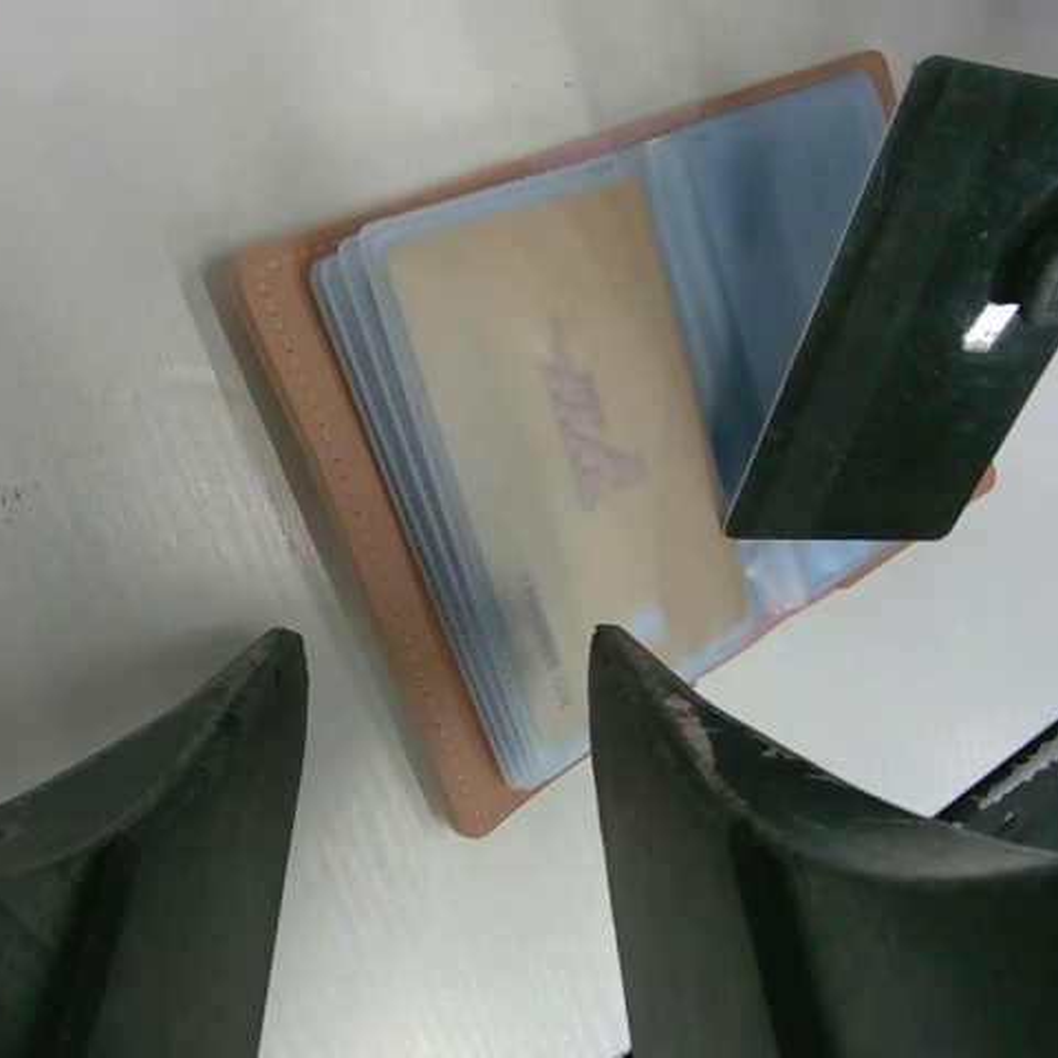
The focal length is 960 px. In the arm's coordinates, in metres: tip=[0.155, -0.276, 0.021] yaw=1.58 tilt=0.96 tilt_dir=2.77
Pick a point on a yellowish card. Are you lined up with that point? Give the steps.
Yellowish card: at (534, 307)
Where the gripper would land if it went straight down: (430, 647)
Gap right in the picture ≈ 0.017 m
Gap up in the picture ≈ 0.055 m
Picture right, in the arm's axes = (cos(yaw), sin(yaw)) = (cos(1.58), sin(1.58)) = (-0.009, 1.000)
Picture up, in the arm's axes = (-sin(yaw), cos(yaw)) = (-1.000, -0.009)
Move = gap right × picture right + gap up × picture up = 0.017 × (-0.009, 1.000) + 0.055 × (-1.000, -0.009) = (-0.055, 0.017) m
New position = tip + move = (0.155, -0.276) + (-0.055, 0.017) = (0.100, -0.259) m
Distance to move = √((-0.055)² + 0.017²) = 0.058 m
Lined up (within 0.02 m)? 0.058 ≥ 0.02, so no
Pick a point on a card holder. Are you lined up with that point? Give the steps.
Card holder: at (697, 164)
Where the gripper would land if it went straight down: (430, 647)
Gap right in the picture ≈ 0.055 m
Gap up in the picture ≈ 0.086 m
Picture right, in the arm's axes = (cos(yaw), sin(yaw)) = (cos(1.58), sin(1.58)) = (-0.009, 1.000)
Picture up, in the arm's axes = (-sin(yaw), cos(yaw)) = (-1.000, -0.009)
Move = gap right × picture right + gap up × picture up = 0.055 × (-0.009, 1.000) + 0.086 × (-1.000, -0.009) = (-0.086, 0.054) m
New position = tip + move = (0.155, -0.276) + (-0.086, 0.054) = (0.069, -0.222) m
Distance to move = √((-0.086)² + 0.054²) = 0.102 m
Lined up (within 0.02 m)? 0.102 ≥ 0.02, so no
